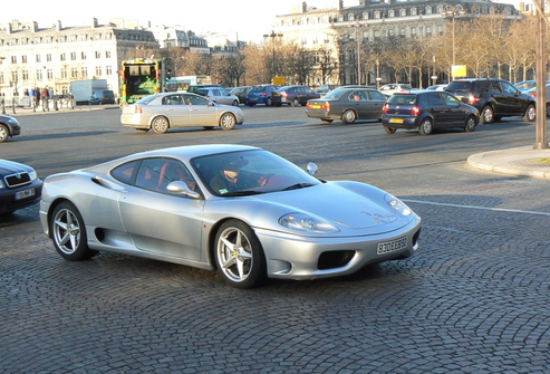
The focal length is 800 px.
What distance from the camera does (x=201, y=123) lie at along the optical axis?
31.3 metres

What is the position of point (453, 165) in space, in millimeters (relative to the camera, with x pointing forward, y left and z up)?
(17931, -3937, 467)

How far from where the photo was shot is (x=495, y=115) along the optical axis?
32.5 metres

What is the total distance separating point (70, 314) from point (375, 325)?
8.28 feet

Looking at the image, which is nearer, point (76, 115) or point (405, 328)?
point (405, 328)

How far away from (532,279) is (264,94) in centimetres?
5279

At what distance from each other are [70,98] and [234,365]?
2804 inches

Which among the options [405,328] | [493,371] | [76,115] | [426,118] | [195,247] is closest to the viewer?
[493,371]

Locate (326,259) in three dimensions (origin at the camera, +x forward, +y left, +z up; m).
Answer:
(7.02, -0.45, -0.63)

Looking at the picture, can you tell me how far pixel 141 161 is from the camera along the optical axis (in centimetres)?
838

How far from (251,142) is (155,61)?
104ft

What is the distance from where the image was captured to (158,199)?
790cm

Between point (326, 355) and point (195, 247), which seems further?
point (195, 247)

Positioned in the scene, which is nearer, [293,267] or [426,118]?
[293,267]

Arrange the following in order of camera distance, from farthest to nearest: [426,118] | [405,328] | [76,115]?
1. [76,115]
2. [426,118]
3. [405,328]

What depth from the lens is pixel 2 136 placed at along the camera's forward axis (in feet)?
92.1

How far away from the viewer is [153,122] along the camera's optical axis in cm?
3050

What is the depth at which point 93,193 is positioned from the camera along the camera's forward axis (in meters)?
8.43

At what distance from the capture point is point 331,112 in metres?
33.4

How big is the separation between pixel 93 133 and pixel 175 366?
27.6 m

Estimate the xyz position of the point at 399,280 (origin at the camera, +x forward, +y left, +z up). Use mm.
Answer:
(7426, -1147, -861)

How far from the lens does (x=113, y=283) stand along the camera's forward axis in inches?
303

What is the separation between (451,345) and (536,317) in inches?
38.1
